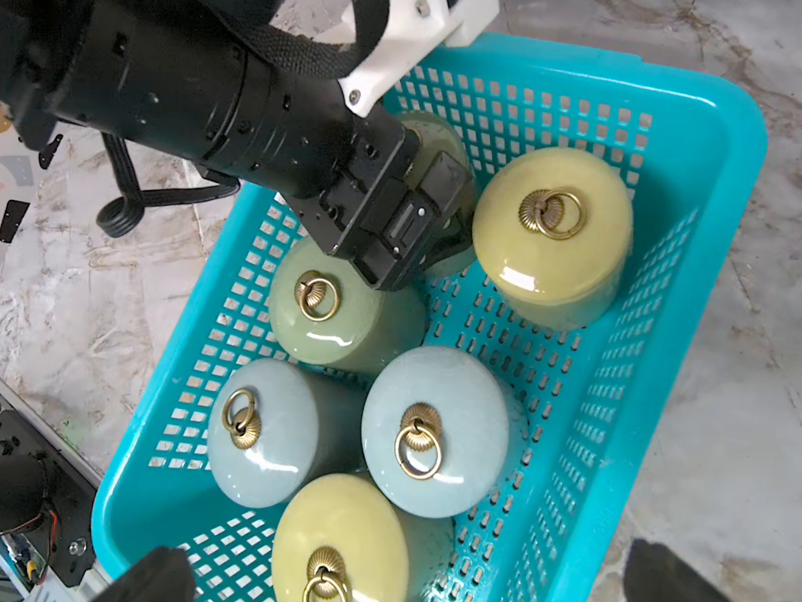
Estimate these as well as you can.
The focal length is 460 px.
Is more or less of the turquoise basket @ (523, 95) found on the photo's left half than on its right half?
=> Less.
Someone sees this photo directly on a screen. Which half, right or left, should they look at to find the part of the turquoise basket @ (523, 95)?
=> Right.
